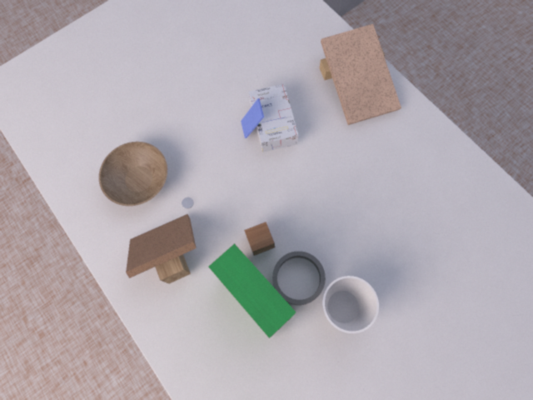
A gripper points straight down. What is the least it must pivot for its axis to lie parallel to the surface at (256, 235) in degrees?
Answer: 90
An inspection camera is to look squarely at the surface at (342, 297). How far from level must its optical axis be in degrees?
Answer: 90
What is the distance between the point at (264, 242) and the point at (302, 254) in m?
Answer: 0.07
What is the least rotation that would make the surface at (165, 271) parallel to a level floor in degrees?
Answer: 1
